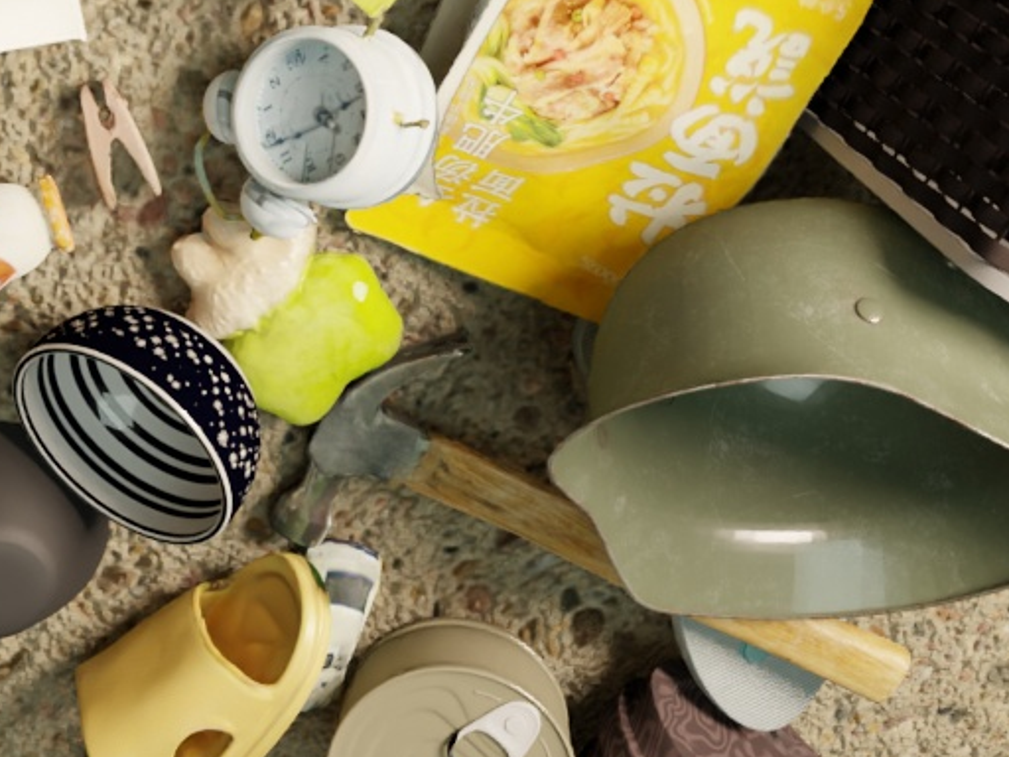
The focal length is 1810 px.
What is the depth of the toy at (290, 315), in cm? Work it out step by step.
Opposite edges: (210, 204), (349, 386)
Physical size ≈ 10.8 cm
Size in the image = √((349 − 210)² + (386 − 204)²) = 229 px
Distance from the camera = focal length × physical size ÷ size in the image = 1810 × 10.8 ÷ 229 = 85.4 cm
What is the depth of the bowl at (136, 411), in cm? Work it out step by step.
Opposite edges: (20, 423), (259, 423)
Physical size ≈ 11.1 cm
Size in the image = 259 − 20 = 239 px
Distance from the camera = focal length × physical size ÷ size in the image = 1810 × 11.1 ÷ 239 = 84.1 cm
